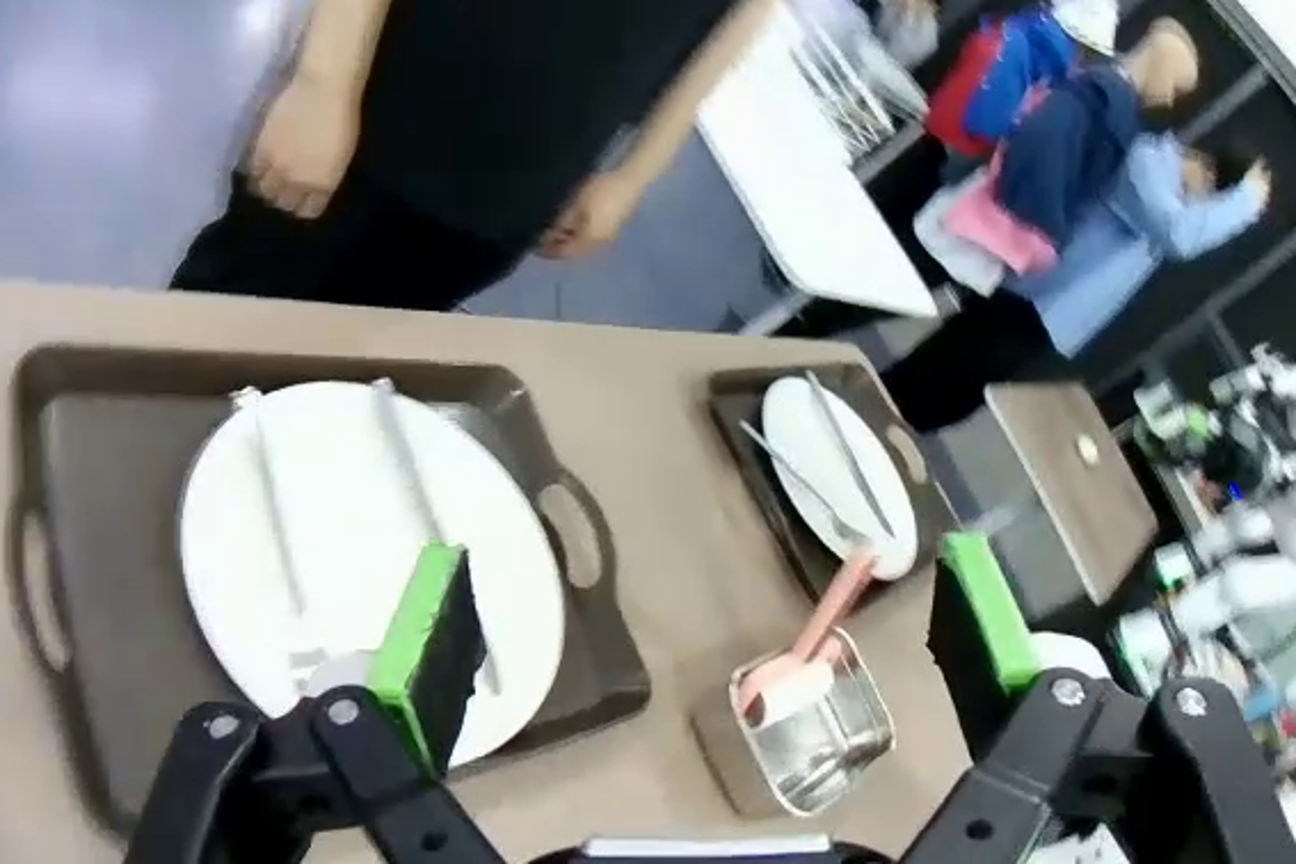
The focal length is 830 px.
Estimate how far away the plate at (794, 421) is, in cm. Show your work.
Real span ≈ 26.2 cm
Edge pixels: (779, 379), (901, 575)
Span in the image = √((901 - 779)² + (575 - 379)²) = 231 px
Depth = focal length · real span / span in the image = 830 · 26.2 / 231 = 94.1 cm
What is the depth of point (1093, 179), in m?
1.931
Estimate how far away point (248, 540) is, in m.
0.413
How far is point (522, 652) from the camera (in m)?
0.501
